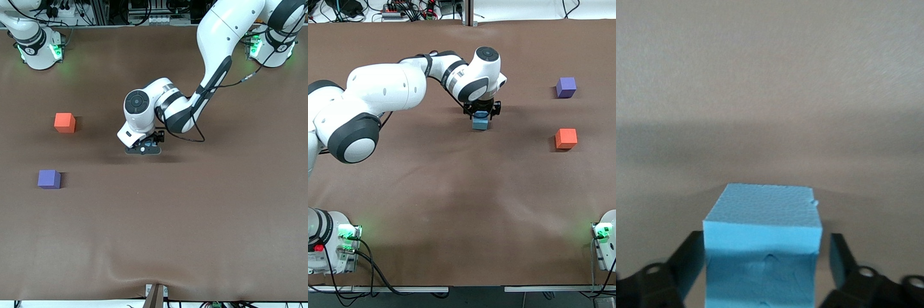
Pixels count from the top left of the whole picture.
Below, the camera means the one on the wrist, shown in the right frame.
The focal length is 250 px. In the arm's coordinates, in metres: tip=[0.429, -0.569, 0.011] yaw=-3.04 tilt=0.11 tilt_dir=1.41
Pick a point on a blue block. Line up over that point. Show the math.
Blue block: pixel (762, 221)
Spot straight below the gripper: (767, 250)
Gap right in the picture ≈ 0.002 m
Gap up in the picture ≈ 0.037 m
Picture right, in the arm's axes = (cos(yaw), sin(yaw)) = (cos(-3.04), sin(-3.04)) = (-0.995, -0.101)
Picture up, in the arm's axes = (-sin(yaw), cos(yaw)) = (0.101, -0.995)
Move = gap right × picture right + gap up × picture up = 0.002 × (-0.995, -0.101) + 0.037 × (0.101, -0.995) = (0.002, -0.037) m
New position = tip + move = (0.429, -0.569) + (0.002, -0.037) = (0.431, -0.606) m
Length of the move = √(0.002² + (-0.037)²) = 0.037 m
Lined up to begin with (within 0.02 m)? 0.037 ≥ 0.02, so no
